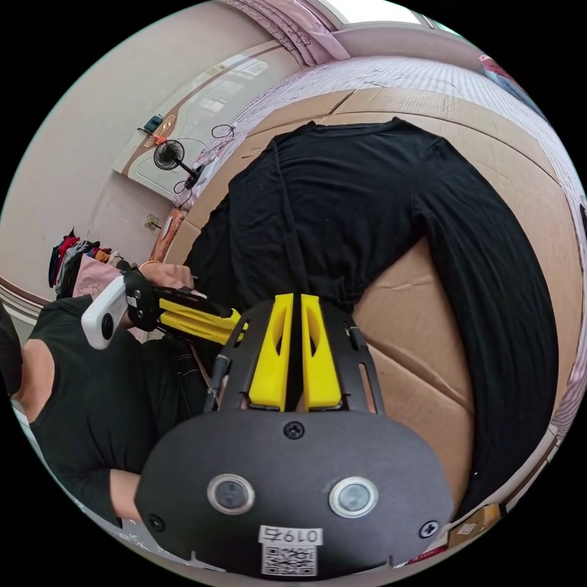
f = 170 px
[INFO] distance camera to the spot at (338, 449): 3.9 centimeters
[INFO] farther object (the spot at (373, 167) | the spot at (191, 248)): the spot at (191, 248)
[INFO] front-most of the spot at (361, 266), the spot at (177, 221): the spot at (361, 266)
[INFO] the spot at (390, 274)–the spot at (361, 266) distance: 4.4 centimeters
[INFO] lens-to-spot at (390, 274) distance: 21.7 centimeters
[INFO] depth to the spot at (340, 246): 26.0 centimeters
